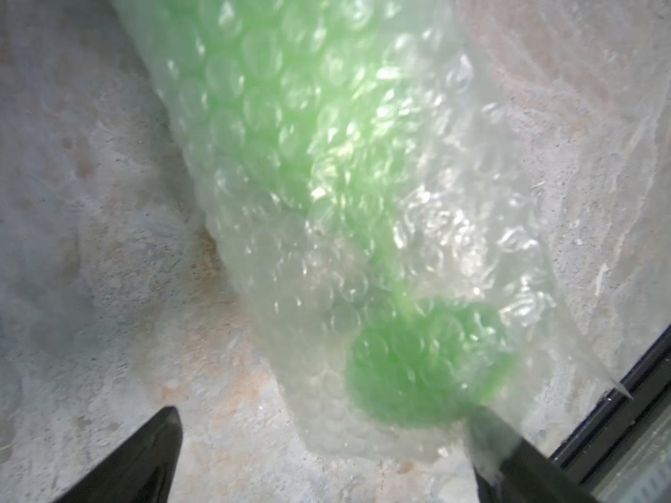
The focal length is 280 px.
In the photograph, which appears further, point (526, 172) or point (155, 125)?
point (526, 172)

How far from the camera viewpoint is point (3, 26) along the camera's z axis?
10.4 centimetres

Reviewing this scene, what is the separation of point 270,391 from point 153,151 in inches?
5.23

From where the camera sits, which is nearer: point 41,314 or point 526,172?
point 41,314

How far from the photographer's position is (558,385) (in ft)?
0.736

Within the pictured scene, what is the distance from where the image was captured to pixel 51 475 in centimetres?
13.8

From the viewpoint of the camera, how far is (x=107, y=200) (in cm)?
12.4

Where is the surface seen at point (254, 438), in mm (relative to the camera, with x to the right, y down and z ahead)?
(-49, 105, 165)

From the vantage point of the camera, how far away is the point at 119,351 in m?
0.136

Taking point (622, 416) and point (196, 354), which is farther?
point (622, 416)

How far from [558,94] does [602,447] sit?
10.58 inches

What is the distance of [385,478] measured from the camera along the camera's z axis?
0.200 meters

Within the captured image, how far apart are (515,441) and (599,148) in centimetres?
20.0

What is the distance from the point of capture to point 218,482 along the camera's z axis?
0.539ft

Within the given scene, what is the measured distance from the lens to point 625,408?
24.8 cm

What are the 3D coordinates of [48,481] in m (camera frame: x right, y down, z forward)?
(-0.151, 0.113, 0.138)

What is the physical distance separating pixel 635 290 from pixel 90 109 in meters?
0.360
